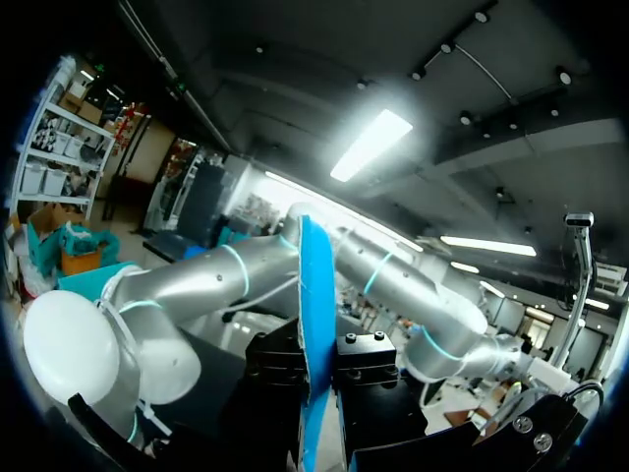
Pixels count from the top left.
Is the point at (396,88) or the point at (270,162) the nearer one? point at (396,88)
The point at (236,229) — depth in feet? Roughly is fine. Just the number. 7
Please estimate how far the point at (270,162) lies from the point at (347,121). I need it in feet. Roughly is fine. Just the number. 9
Estimate depth: the point at (407,197). I need it in feet. Roughly is fine. Just the number. 14
Which is more close to camera, the point at (283,186) or the point at (205,223)? point at (205,223)
Guess how far the point at (347,121) is from the lens. I need it in feet. Roughly is fine. Just the number. 9
